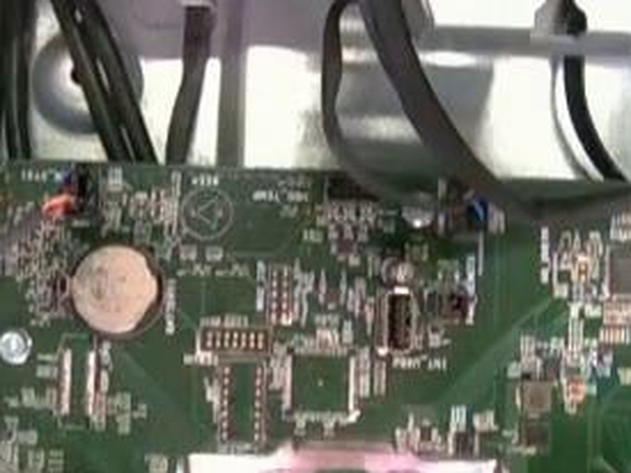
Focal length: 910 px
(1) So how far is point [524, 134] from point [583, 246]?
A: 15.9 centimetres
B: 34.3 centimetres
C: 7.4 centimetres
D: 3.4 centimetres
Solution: D
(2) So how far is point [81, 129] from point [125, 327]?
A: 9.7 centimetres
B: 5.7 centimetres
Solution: B
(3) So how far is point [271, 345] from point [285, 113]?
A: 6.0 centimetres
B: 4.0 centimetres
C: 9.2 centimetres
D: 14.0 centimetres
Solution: A
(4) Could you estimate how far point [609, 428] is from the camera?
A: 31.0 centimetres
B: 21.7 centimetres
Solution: B
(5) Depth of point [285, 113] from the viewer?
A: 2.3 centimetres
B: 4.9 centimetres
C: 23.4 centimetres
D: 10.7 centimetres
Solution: C
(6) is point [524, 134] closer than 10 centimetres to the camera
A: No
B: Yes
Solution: A
